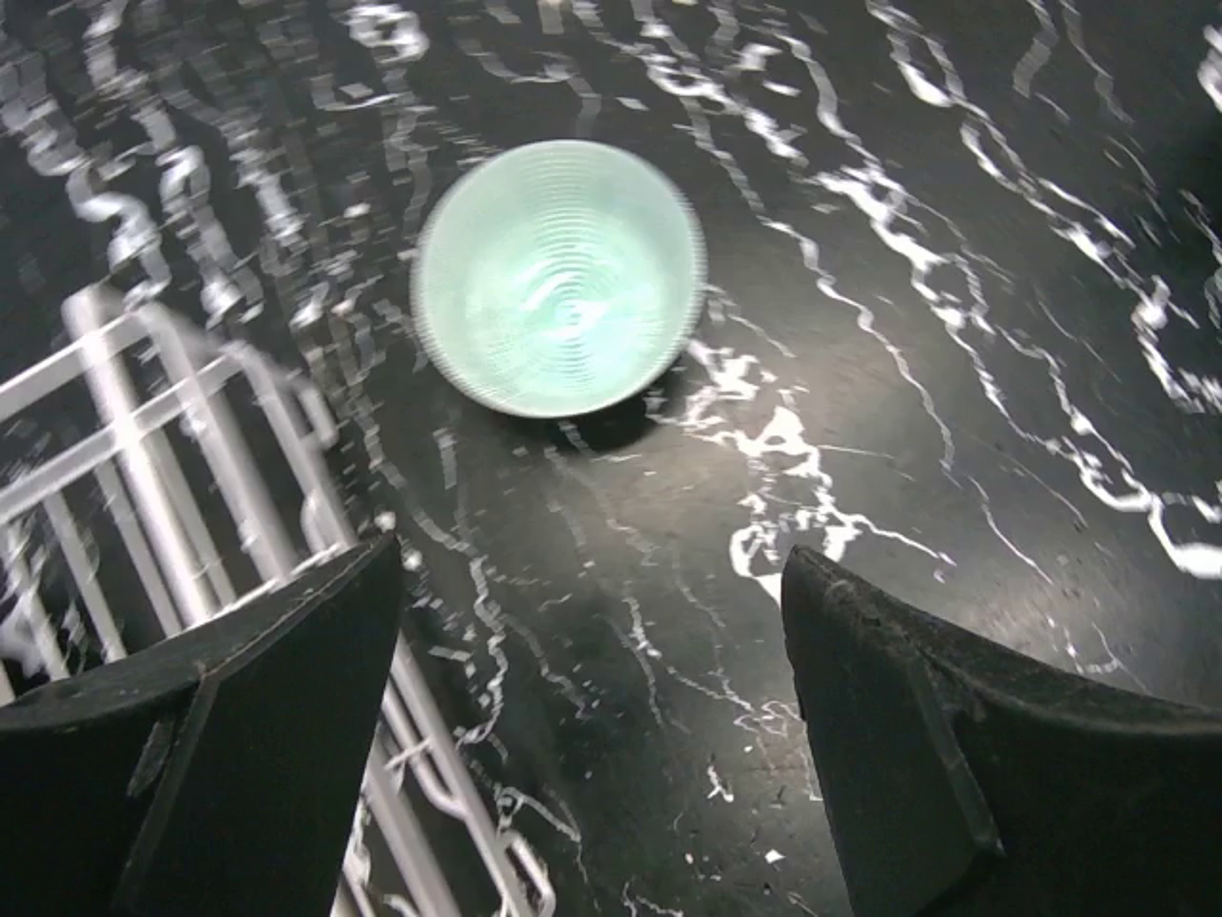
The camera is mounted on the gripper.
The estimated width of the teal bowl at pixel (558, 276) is 11.1 cm.
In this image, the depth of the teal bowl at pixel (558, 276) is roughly 31.5 cm.
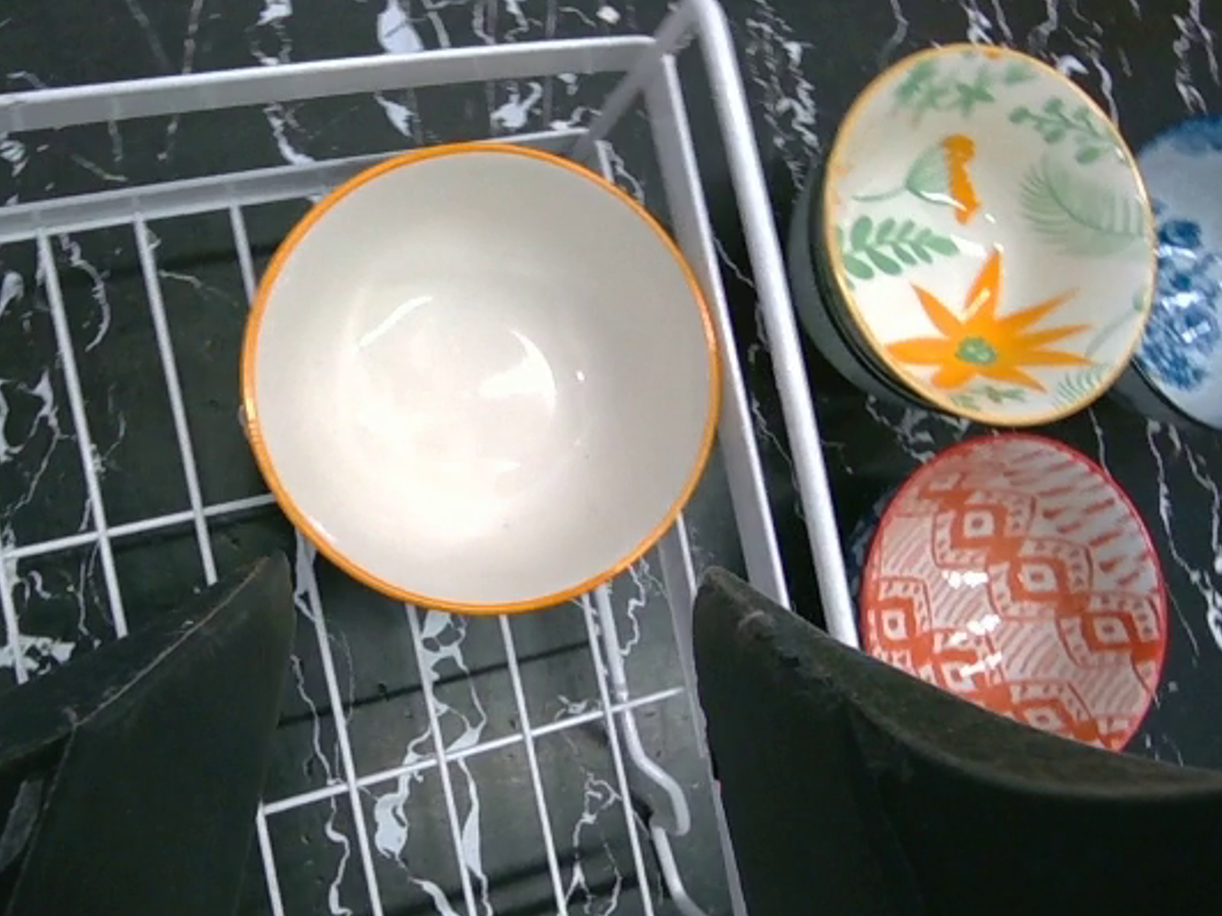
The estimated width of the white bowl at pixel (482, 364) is 11.2 cm.
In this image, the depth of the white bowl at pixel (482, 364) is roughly 24.2 cm.
